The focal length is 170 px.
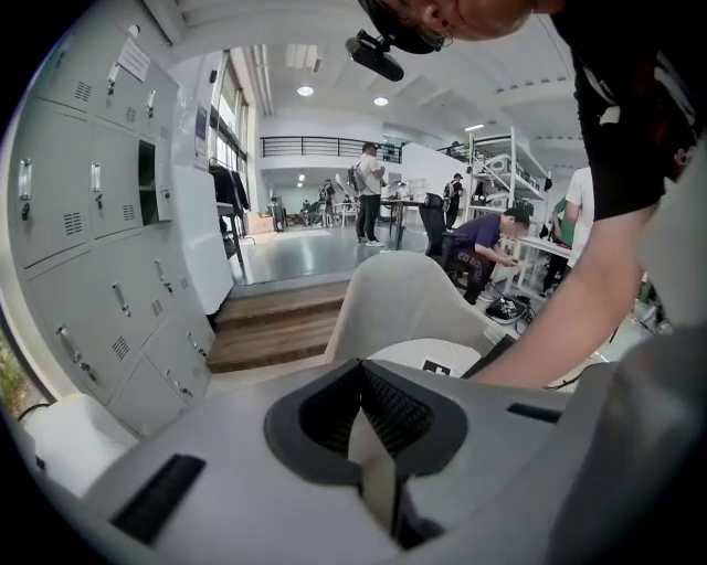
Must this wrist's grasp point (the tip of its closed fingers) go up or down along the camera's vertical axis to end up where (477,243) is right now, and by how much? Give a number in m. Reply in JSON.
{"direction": "up", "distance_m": 0.356}

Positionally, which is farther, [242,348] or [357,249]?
[357,249]

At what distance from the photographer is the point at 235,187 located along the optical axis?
6.405ft

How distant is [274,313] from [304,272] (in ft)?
1.920

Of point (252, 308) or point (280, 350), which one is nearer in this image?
point (280, 350)

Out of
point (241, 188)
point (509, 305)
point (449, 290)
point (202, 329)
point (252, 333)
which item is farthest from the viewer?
point (241, 188)

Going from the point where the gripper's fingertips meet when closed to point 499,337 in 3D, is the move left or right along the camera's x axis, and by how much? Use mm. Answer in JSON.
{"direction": "right", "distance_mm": 372}

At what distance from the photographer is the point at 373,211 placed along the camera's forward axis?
8.024ft

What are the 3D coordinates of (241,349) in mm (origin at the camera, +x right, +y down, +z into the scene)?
(-748, 457, 920)

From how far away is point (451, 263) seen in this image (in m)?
1.433

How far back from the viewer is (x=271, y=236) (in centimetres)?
366.0

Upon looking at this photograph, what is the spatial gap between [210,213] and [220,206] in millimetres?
488

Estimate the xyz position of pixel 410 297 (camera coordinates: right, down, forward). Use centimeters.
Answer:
(14.9, 4.9, 44.3)

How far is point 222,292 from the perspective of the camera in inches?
43.98

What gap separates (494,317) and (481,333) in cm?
127.6

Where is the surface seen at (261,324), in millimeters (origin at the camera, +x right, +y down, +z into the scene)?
(-719, 346, 1148)

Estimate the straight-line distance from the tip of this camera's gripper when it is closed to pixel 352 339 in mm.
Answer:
289

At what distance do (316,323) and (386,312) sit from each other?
0.872 meters

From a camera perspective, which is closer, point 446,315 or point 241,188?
point 446,315

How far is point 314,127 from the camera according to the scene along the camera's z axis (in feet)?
14.646

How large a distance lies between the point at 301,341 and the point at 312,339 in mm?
73

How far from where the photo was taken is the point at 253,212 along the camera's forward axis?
390.6 centimetres

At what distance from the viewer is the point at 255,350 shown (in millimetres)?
927

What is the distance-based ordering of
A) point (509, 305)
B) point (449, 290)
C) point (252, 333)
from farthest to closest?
point (509, 305)
point (252, 333)
point (449, 290)

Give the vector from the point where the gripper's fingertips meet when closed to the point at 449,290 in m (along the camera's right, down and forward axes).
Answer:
(0.255, -0.022, 0.325)

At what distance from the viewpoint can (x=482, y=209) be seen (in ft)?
5.588

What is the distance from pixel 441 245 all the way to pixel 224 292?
6.864 feet
